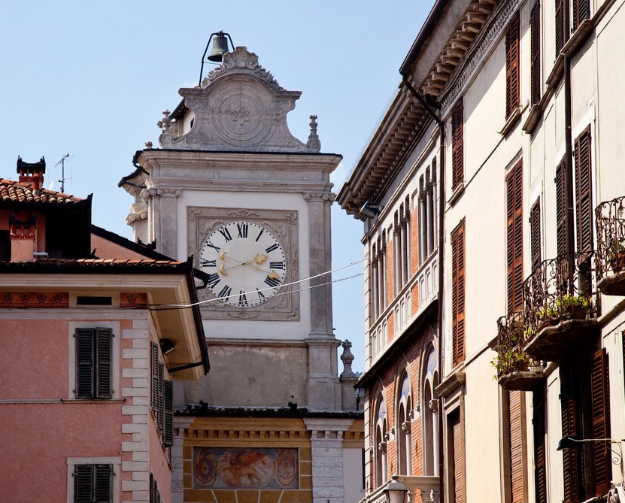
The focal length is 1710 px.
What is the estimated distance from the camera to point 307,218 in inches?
2132

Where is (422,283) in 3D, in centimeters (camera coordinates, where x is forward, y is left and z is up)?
(3275, -211, -62)

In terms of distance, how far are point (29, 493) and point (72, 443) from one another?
124 cm

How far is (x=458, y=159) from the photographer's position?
96.9 ft

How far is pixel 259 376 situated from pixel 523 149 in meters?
29.9

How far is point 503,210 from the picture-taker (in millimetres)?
25862

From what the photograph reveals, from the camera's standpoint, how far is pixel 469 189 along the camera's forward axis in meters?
28.5

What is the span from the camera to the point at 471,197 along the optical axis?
92.8ft

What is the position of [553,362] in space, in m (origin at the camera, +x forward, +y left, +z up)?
(22.12, -3.12, -1.44)

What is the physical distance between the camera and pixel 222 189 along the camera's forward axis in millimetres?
53974

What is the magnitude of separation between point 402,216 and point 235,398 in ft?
63.1

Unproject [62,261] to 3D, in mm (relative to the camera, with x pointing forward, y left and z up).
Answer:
(33287, 4853, -190)

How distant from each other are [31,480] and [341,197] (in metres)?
10.9

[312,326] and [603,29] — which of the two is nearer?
[603,29]

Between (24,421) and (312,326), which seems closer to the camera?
(24,421)

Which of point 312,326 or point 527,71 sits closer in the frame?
point 527,71

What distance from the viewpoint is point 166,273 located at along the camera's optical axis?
1323 inches

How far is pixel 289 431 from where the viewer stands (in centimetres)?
5246

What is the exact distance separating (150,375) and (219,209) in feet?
66.9

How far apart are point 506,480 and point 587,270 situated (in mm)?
6294

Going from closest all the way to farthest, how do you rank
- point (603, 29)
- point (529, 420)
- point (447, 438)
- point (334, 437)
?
point (603, 29)
point (529, 420)
point (447, 438)
point (334, 437)

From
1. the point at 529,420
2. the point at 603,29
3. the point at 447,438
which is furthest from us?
the point at 447,438

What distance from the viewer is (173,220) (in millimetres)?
53295
